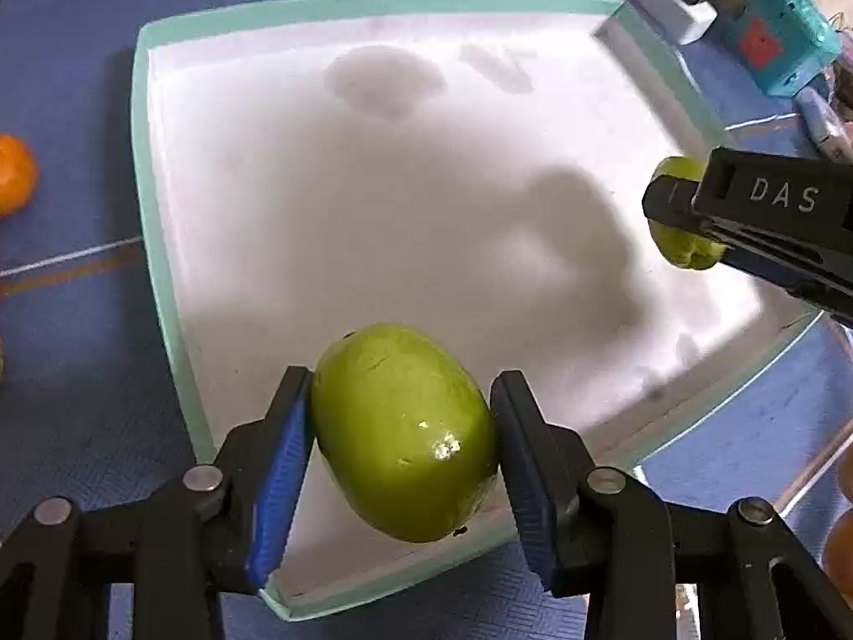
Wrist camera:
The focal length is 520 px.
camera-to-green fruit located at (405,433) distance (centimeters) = 9.7
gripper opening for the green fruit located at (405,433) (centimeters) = 3.6
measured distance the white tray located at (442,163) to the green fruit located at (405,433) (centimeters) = 15.2
